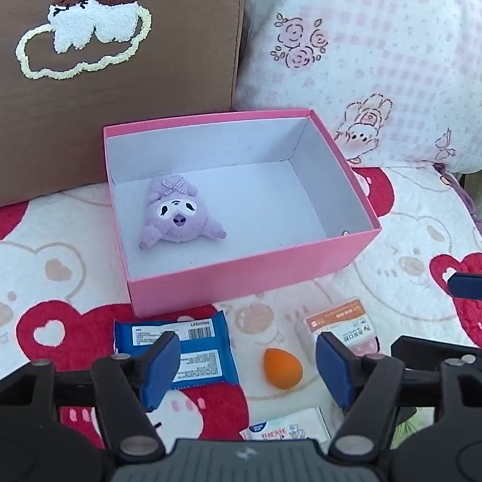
- How much distance separates the camera from the blue wipes pack? Reply in plain English.
- From where the picture was taken, the blue wipes pack is about 377 mm away.
- How much is the width of the orange sponge egg? Reply in plain English.
- In reality, the orange sponge egg is 42 mm wide.
- Now determine: the pink box or the orange sponge egg, which is farther from the camera? Reply in plain English.
- Of the pink box and the orange sponge egg, the one farther from the camera is the pink box.
- How far away from the viewer does the pink-patterned pillow sit? Reply in plain English.
- Along the camera's viewing axis, the pink-patterned pillow is 475 mm out.
- Estimate the pink box's real width, not how big it looks in the image. Reply in plain English.
- The pink box has a width of 312 mm.
- Range to the orange label? Reply in plain English.
- From where the picture was taken, the orange label is about 432 mm away.
